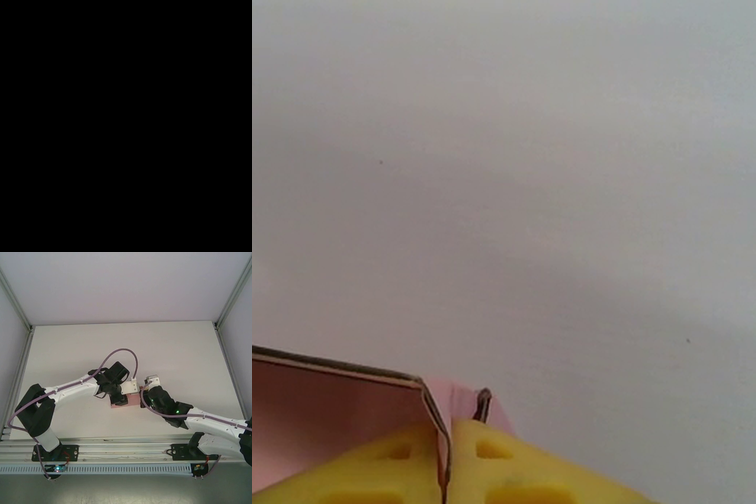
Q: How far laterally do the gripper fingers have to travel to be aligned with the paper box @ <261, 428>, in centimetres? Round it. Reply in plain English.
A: The lateral offset of the paper box @ <261, 428> from the gripper fingertips is 3 centimetres left.
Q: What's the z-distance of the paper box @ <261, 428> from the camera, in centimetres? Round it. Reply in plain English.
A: The range from the camera to the paper box @ <261, 428> is 11 centimetres.
